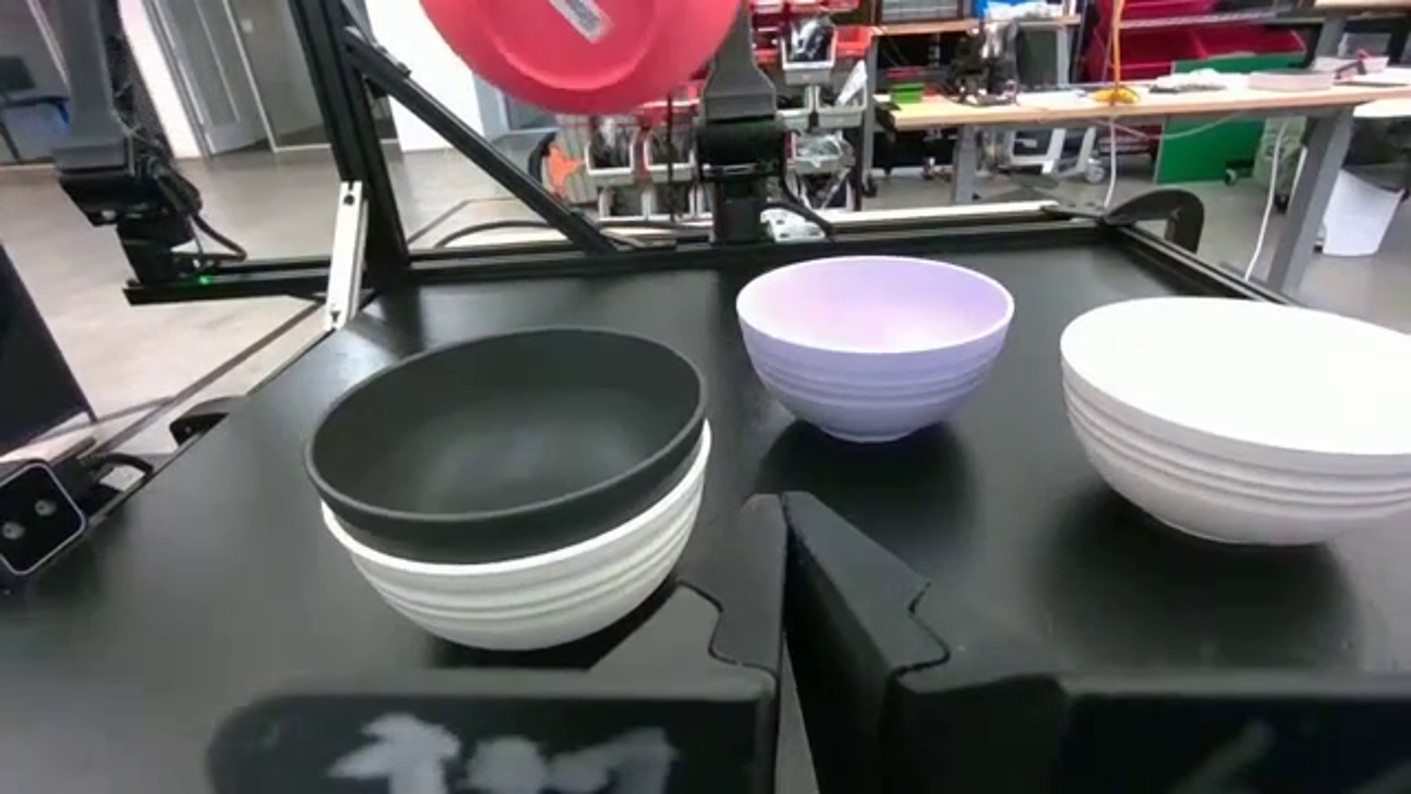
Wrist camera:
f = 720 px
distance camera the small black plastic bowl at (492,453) 327 millimetres
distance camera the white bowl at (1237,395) 354 millimetres
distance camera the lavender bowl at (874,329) 451 millimetres
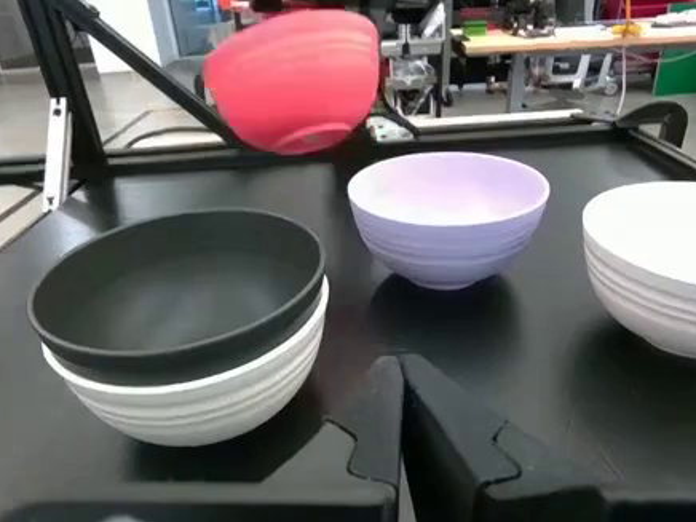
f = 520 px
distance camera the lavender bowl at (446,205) 452 millimetres
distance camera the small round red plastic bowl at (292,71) 361 millimetres
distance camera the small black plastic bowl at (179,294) 327 millimetres
